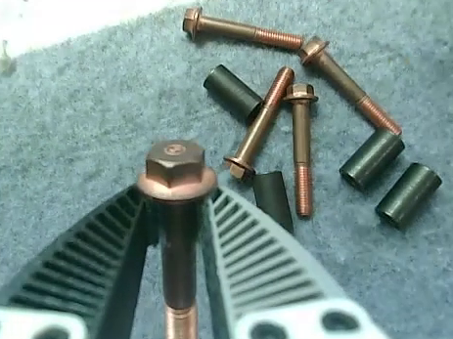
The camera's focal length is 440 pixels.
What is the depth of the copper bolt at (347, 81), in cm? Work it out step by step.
True span ≈ 7.4 cm
Edges: (304, 44), (400, 127)
Span in the image = √((400 − 304)² + (127 − 44)²) = 127 px
Depth = focal length × true span / span in the image = 440 × 7.4 / 127 = 25.6 cm
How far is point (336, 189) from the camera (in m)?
0.257
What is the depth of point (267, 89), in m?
0.275
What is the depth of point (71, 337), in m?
0.071
